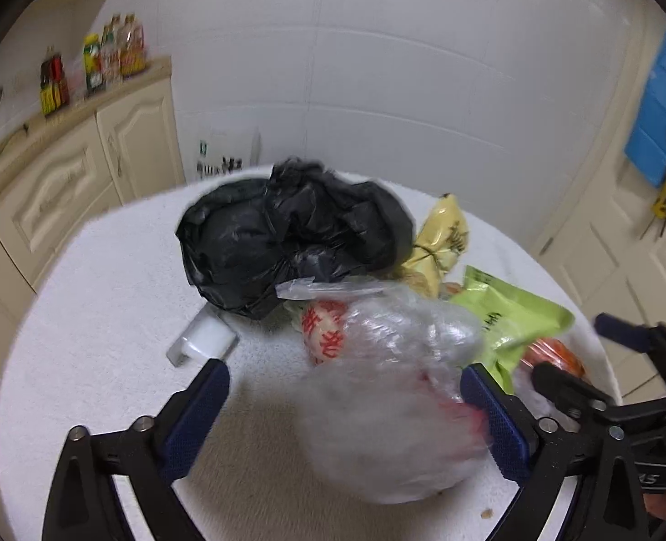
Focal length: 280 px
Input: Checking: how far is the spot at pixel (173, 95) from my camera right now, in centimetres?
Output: Estimated at 78.1 centimetres.
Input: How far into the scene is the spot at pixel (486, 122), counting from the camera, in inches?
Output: The camera is 32.3 inches from the spot at pixel (486, 122).
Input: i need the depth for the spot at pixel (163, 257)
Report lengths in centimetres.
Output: I'd estimate 23.0 centimetres.
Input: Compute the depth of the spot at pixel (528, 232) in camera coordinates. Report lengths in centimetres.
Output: Estimated at 117.4 centimetres.
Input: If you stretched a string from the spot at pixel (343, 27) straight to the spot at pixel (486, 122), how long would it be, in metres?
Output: Close to 0.604 metres.
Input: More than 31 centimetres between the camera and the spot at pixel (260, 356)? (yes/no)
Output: no
